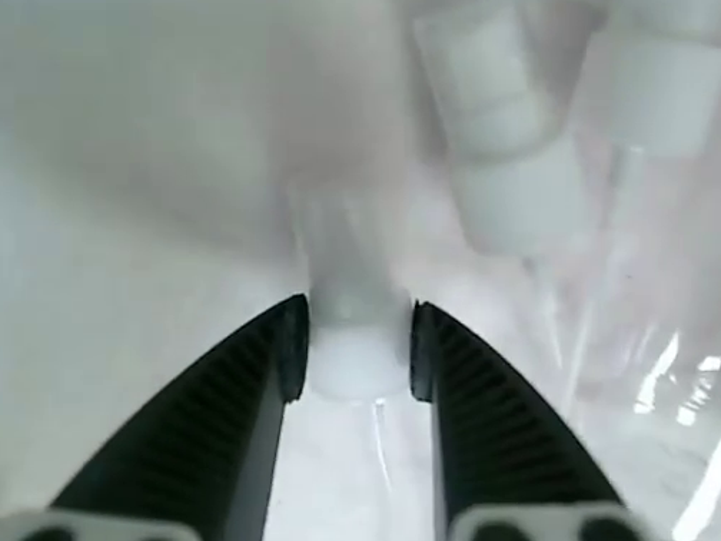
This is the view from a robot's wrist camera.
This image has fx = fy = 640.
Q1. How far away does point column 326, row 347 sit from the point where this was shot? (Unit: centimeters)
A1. 14 cm

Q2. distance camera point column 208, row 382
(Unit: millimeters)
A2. 112 mm

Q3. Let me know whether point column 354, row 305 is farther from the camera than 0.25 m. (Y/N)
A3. N

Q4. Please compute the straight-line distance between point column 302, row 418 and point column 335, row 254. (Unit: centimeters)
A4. 4 cm

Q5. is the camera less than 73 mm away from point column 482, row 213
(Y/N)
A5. N

